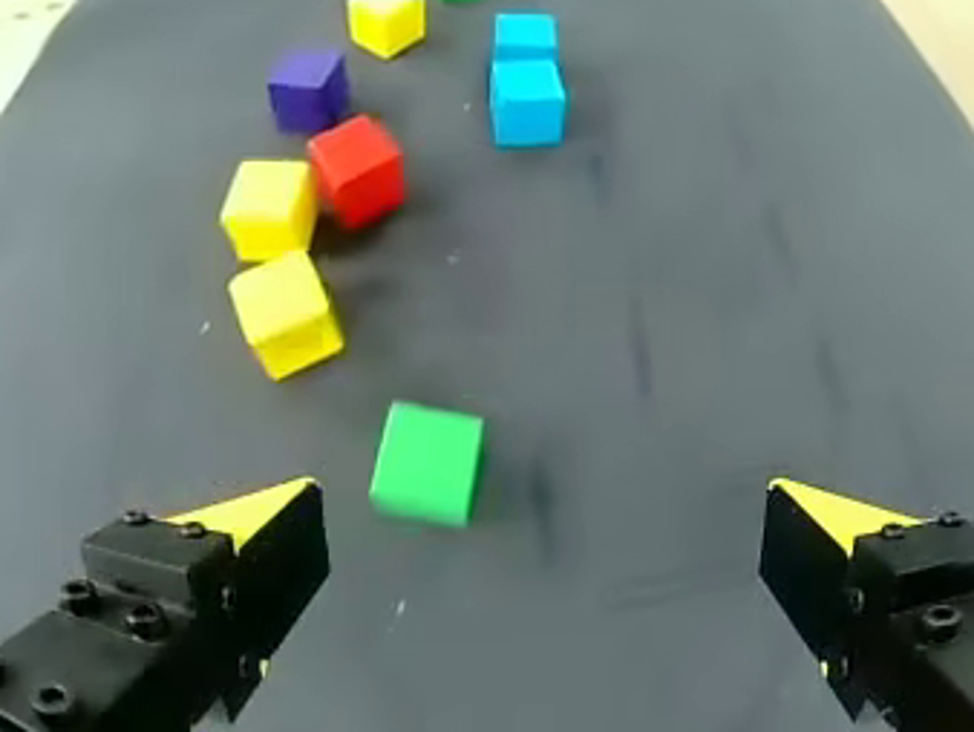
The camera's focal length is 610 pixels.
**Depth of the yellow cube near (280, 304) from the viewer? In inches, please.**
Maybe 8 inches.

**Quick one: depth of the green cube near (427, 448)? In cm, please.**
Estimated at 18 centimetres.

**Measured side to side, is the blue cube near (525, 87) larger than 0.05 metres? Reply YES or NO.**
NO

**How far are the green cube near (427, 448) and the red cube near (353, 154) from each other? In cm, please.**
It comes to 13 centimetres.

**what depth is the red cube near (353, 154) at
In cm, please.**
I'd estimate 23 centimetres.

